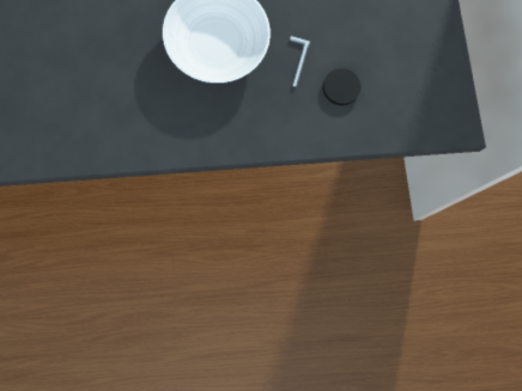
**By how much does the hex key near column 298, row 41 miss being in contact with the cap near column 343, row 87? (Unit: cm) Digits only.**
3.8

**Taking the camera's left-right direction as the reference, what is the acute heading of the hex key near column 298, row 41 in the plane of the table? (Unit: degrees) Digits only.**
74

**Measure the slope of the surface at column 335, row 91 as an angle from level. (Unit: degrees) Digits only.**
1

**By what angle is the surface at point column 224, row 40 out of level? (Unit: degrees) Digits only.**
0

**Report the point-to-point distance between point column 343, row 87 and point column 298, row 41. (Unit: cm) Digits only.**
10.3

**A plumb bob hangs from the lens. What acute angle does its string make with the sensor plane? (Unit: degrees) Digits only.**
79

